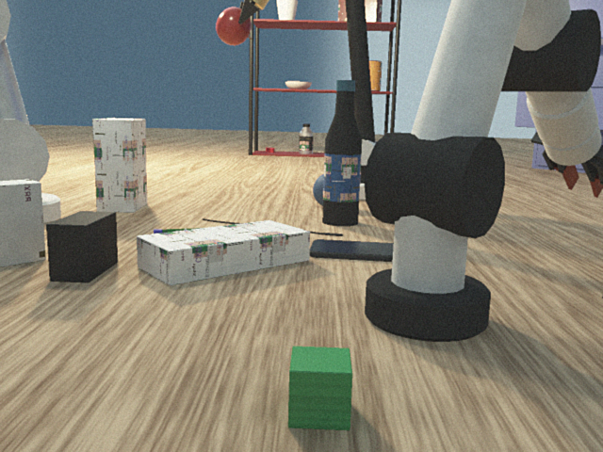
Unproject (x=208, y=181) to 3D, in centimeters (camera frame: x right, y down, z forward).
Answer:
(-23.7, -11.4, 145.9)

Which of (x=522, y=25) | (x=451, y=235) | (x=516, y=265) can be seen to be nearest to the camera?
(x=451, y=235)

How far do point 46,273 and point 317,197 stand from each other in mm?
560

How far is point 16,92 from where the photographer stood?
85.1 centimetres

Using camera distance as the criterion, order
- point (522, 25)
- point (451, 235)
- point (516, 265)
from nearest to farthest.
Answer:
point (451, 235) < point (522, 25) < point (516, 265)

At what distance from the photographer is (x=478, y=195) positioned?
452 millimetres

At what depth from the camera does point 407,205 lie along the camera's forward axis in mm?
465

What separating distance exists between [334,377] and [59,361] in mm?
211

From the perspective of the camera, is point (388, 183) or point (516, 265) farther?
point (516, 265)

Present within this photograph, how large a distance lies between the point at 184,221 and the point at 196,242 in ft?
1.03

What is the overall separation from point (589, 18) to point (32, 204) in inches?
24.82

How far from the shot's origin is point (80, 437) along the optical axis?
0.32 metres

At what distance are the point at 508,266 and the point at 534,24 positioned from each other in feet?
0.94

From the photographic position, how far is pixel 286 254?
0.68 m

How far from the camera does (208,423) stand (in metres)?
0.33

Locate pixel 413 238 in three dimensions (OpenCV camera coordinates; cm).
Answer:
(9.2, 1.1, 47.2)

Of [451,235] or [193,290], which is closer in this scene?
[451,235]

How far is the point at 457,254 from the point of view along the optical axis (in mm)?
472

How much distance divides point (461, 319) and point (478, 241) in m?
0.41

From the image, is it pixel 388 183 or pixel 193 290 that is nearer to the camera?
pixel 388 183

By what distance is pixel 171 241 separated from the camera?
62.4cm

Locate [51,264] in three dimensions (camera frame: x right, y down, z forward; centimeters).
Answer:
(-25.8, 3.9, 58.9)

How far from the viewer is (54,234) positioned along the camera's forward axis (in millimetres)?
583
